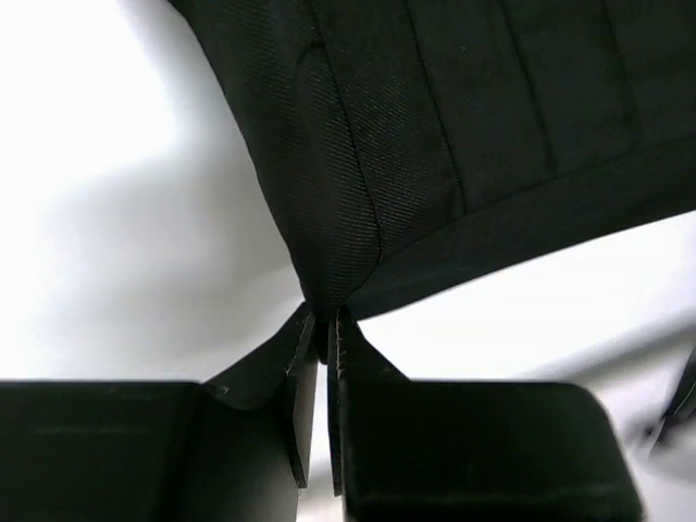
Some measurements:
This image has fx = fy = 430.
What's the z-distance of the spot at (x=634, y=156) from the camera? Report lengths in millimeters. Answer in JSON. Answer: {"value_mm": 200}
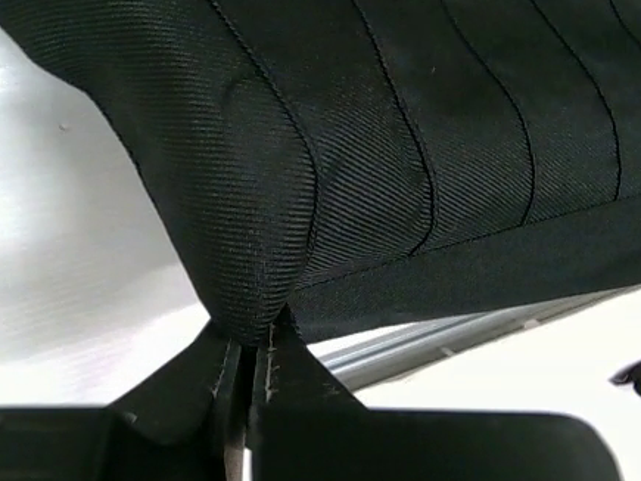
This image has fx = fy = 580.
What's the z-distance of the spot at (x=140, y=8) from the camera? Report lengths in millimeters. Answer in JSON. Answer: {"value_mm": 123}
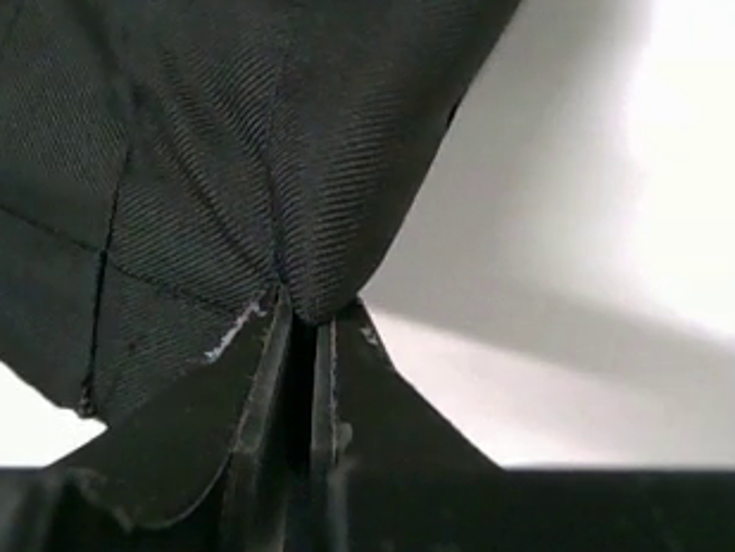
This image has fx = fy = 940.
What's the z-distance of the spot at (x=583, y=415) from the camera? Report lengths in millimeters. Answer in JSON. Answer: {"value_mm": 225}
